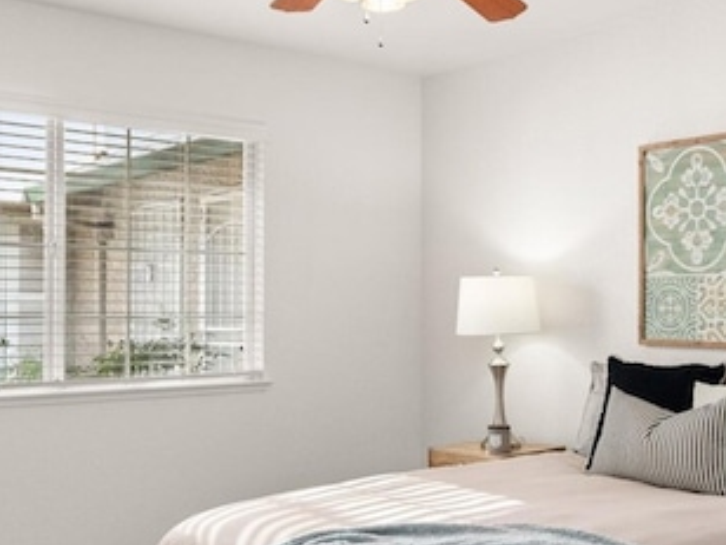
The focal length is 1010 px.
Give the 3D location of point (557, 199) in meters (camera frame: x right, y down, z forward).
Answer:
(0.93, -0.35, 4.79)

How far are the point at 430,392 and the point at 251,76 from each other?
1898 millimetres

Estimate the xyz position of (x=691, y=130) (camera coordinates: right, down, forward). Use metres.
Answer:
(1.37, -0.59, 4.14)

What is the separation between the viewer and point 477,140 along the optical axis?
5.26 meters

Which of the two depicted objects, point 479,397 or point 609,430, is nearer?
point 609,430

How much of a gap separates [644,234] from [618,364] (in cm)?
61

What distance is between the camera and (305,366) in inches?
203

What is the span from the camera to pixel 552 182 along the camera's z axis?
4817mm

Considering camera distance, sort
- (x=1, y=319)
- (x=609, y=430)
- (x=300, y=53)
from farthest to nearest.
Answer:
(x=300, y=53)
(x=1, y=319)
(x=609, y=430)

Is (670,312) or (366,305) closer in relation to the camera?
(670,312)

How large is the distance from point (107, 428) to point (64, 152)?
1206 mm

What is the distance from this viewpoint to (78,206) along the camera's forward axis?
15.1ft

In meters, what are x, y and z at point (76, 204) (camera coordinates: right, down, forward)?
(-1.23, -0.29, 4.61)

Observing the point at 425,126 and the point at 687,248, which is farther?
the point at 425,126

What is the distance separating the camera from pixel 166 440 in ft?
15.4

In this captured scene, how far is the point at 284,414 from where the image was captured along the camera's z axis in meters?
5.07

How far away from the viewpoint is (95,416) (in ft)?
14.9

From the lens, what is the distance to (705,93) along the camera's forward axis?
407cm

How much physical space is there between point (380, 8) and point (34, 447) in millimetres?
2553

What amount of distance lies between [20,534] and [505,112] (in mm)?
2956

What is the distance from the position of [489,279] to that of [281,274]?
42.4 inches

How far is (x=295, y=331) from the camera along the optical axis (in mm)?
5127

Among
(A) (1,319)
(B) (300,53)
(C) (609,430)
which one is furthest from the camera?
(B) (300,53)
